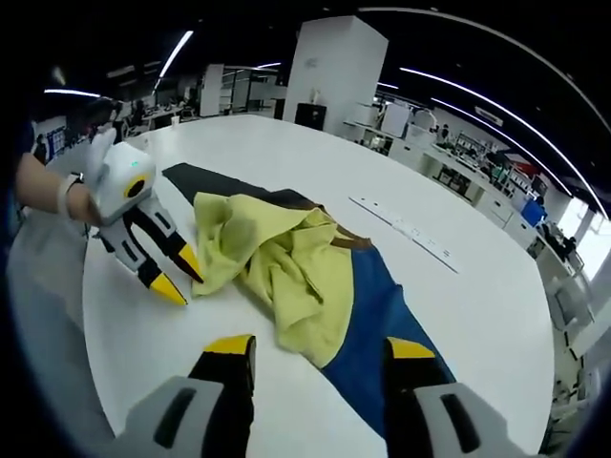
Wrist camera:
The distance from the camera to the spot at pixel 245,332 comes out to 185 millimetres.
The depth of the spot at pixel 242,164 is 508 millimetres.
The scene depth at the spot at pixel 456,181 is 3630 millimetres.
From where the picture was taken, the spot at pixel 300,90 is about 2326 millimetres away.
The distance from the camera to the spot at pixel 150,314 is 164 millimetres.
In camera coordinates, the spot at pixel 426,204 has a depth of 544 millimetres.
